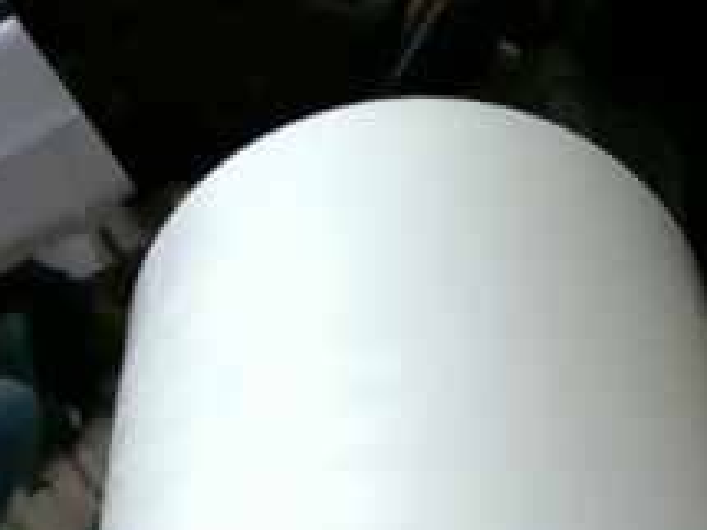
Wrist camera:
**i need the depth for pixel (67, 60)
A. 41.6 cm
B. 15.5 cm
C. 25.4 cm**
C

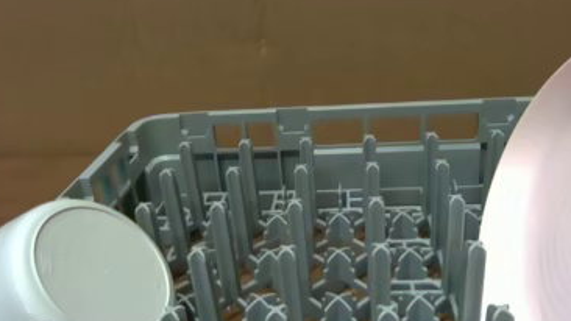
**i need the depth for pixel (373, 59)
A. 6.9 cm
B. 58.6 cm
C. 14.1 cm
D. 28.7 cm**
B

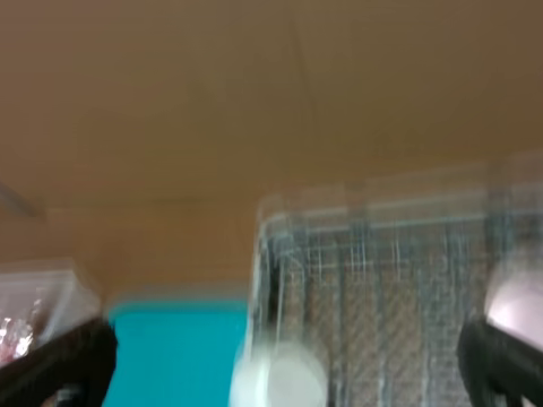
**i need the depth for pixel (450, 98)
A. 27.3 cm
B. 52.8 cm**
B

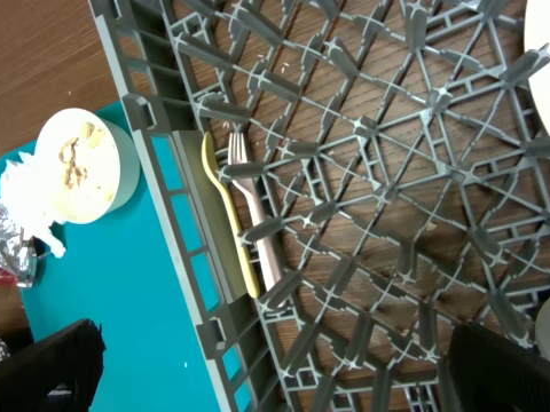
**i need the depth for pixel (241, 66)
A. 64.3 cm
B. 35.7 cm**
B

